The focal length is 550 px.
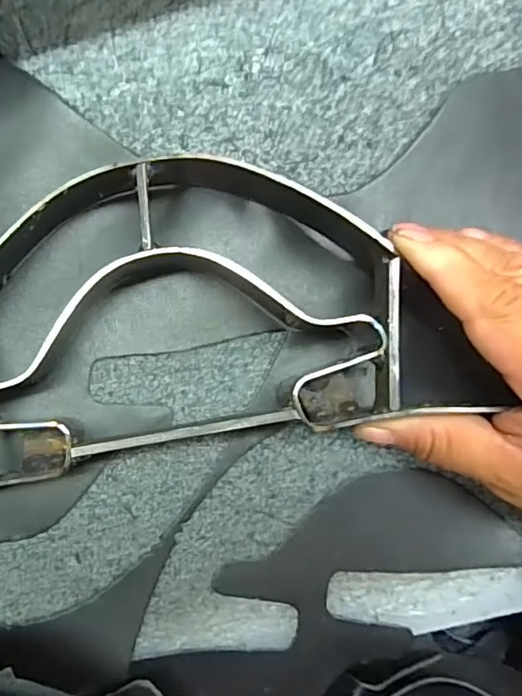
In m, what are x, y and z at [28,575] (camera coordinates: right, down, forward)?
(-0.105, 0.103, 0.225)

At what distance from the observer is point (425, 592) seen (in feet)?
0.83

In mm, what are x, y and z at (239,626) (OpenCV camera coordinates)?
(-12, 123, 240)

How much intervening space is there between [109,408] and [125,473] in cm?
3.0

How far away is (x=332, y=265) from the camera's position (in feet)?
0.84

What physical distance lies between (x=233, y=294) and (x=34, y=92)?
4.88 inches

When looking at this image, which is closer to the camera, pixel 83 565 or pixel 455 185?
pixel 83 565

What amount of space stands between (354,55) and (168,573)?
0.24 meters

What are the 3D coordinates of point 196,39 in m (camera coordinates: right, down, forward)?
(-0.033, -0.139, 0.257)

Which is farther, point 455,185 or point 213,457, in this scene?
point 455,185

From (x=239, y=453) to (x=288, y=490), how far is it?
2.7 cm

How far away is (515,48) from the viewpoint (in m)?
0.28

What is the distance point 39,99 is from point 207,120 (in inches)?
2.94

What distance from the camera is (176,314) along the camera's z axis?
245 mm

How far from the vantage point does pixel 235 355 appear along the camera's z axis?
0.25 metres

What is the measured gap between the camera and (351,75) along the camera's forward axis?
0.27 meters

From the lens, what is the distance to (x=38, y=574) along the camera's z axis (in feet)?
0.74

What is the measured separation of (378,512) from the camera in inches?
10.00

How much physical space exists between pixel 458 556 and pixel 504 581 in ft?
0.07

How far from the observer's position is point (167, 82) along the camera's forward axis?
0.25m
